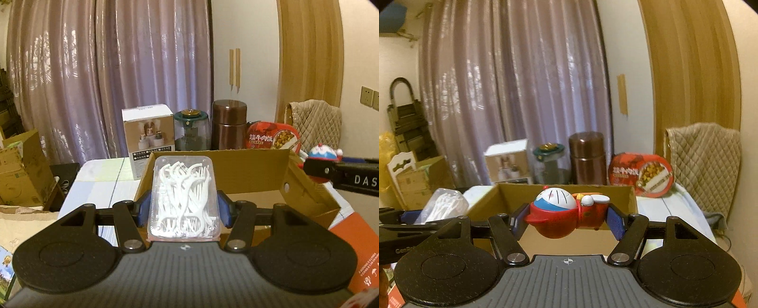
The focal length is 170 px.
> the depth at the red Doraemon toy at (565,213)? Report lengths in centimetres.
The camera sees the red Doraemon toy at (565,213) at a depth of 11.9 cm.
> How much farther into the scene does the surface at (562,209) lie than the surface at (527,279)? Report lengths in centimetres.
Compared with the surface at (527,279), the surface at (562,209) is farther from the lens by 7.3 cm.
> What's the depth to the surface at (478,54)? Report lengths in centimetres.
The distance from the camera to the surface at (478,54) is 117.4 cm.
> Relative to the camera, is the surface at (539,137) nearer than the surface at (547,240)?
no
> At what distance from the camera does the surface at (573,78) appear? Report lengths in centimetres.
Measured from the camera, the surface at (573,78) is 121.7 cm away.
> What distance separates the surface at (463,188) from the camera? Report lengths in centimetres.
The camera sees the surface at (463,188) at a depth of 164.9 cm.
